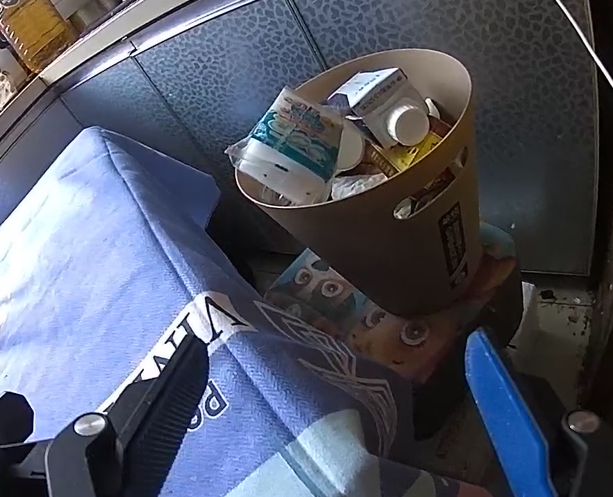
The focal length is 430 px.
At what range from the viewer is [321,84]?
0.413 metres

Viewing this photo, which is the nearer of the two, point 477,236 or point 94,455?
point 94,455

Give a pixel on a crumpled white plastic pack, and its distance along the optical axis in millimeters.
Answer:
(294, 145), 282 millimeters

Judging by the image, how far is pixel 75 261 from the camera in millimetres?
301

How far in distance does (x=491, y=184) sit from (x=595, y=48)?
10.48 inches

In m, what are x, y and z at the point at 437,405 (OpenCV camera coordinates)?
(0.131, 0.161, 0.399)

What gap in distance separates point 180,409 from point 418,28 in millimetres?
494

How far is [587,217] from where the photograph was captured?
53.1cm

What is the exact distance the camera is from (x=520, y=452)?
0.073 m

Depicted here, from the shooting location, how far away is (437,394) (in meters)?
0.390

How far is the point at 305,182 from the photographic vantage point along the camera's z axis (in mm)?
281

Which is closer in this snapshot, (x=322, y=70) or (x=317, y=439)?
(x=317, y=439)

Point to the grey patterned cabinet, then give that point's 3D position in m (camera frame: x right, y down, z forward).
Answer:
(402, 13), at (0.111, -0.280, 0.444)

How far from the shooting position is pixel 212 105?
0.725 m

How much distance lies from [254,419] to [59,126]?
1.051 meters

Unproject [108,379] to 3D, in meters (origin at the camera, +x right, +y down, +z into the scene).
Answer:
(-0.114, 0.076, 0.219)

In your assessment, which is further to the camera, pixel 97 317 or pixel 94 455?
pixel 97 317

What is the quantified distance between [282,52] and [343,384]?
19.86 inches

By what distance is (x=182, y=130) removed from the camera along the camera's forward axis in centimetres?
82.4
